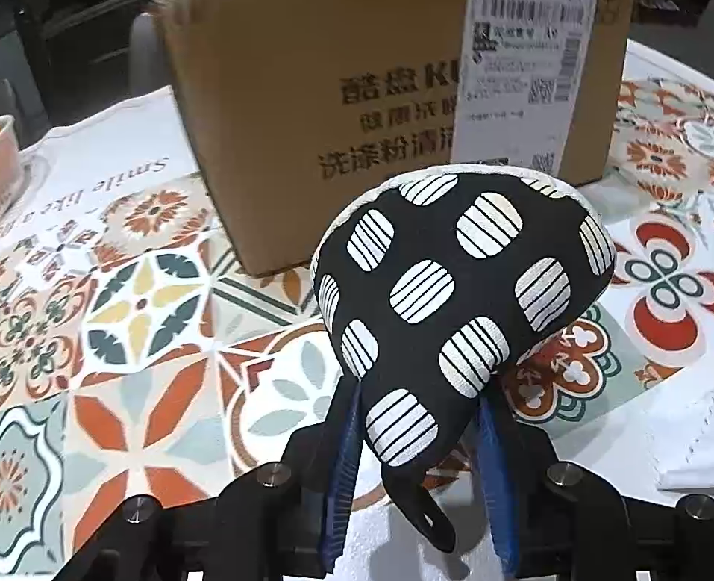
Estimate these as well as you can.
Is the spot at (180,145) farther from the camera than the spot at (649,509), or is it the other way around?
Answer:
spot at (180,145)
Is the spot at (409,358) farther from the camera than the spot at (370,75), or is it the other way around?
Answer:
spot at (370,75)
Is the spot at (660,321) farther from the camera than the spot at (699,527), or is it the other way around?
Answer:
spot at (660,321)
